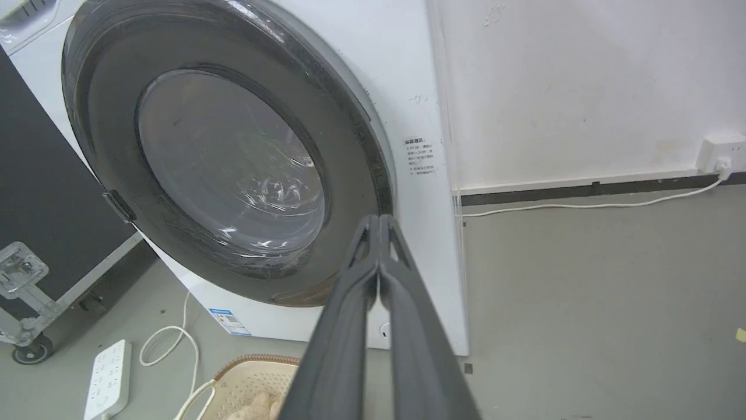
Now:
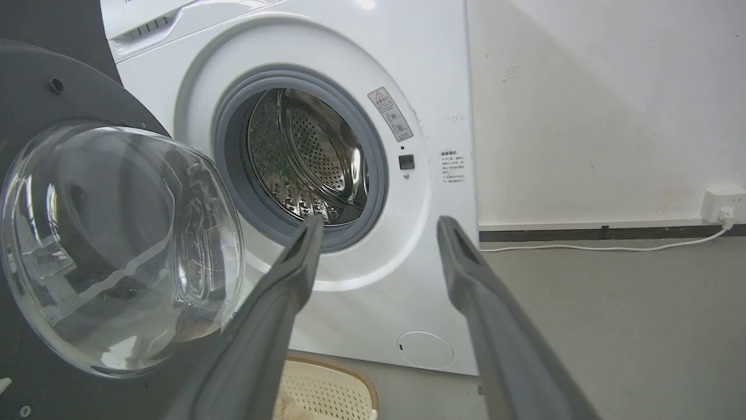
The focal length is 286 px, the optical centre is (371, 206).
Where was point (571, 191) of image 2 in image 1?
[561, 147]
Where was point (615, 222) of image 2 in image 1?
[606, 177]
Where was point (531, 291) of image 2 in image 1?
[518, 258]
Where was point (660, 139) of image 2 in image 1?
[660, 84]
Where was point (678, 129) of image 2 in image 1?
[680, 72]
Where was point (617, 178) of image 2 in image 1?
[611, 130]
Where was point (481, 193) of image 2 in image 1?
[466, 156]
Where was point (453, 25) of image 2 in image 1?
out of view
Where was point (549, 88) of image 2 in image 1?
[538, 31]
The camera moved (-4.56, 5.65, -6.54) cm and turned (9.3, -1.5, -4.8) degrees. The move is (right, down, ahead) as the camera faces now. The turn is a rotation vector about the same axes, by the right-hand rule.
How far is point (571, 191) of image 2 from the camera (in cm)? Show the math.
Same point in image 1: (561, 147)
Lens distortion: small
Without the rotation = (561, 147) rotated by (-9.3, 1.5, 4.8) degrees = (571, 210)
Parallax in y = 210 - 191 = 19 px
Pixels from centre = 210 - 206 = 4 px
Depth = (focal length * move down - pixels from centre * move ahead) / parallax = (286 * 5.65 - 4 * (-6.54)) / 19 = (1615.9 - (-26.16)) / 19 = 1642.06 / 19 = 86.4 cm
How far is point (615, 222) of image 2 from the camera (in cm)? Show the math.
Same point in image 1: (606, 177)
Lens distortion: small
Without the rotation = (606, 177) rotated by (-9.3, 1.5, 4.8) degrees = (619, 244)
Parallax in y = 244 - 222 = 22 px
Pixels from centre = 244 - 206 = 38 px
Depth = (focal length * move down - pixels from centre * move ahead) / parallax = (286 * 5.65 - 38 * (-6.54)) / 22 = (1615.9 - (-248.52)) / 22 = 1864.42 / 22 = 84.7 cm
